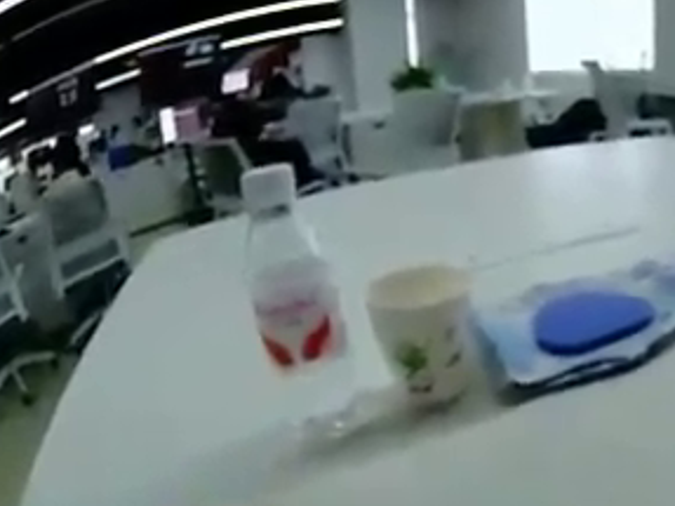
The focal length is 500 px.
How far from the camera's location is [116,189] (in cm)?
426.1

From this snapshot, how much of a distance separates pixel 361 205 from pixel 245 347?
1.518ft

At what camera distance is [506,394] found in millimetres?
320

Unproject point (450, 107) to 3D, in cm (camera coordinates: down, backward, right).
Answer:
(-73.1, -238.1, 52.2)

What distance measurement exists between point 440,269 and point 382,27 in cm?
573.5

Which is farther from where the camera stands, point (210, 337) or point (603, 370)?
point (210, 337)

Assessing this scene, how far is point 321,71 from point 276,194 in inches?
241.10

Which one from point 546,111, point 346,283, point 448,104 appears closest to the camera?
point 346,283

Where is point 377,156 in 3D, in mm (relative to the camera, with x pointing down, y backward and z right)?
(-557, -2890, 214)

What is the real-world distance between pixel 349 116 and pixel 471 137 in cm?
83.9

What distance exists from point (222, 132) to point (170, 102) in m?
1.42

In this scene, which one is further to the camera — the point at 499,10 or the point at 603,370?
the point at 499,10

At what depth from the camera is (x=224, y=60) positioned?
323.8 cm

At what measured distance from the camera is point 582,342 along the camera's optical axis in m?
0.33

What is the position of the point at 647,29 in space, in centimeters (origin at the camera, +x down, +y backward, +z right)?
(-161.0, -266.5, 191.7)

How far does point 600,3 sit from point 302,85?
3.54 metres

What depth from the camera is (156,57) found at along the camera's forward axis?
3038mm

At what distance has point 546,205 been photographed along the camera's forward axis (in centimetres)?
69.9

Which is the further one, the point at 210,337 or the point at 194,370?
the point at 210,337

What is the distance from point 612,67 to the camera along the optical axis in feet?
10.13

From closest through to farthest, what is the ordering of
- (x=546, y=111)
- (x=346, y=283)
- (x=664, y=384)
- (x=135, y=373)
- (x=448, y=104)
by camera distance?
(x=664, y=384) < (x=135, y=373) < (x=346, y=283) < (x=448, y=104) < (x=546, y=111)

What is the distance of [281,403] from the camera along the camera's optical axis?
383 mm

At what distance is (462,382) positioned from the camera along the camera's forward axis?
0.32 metres
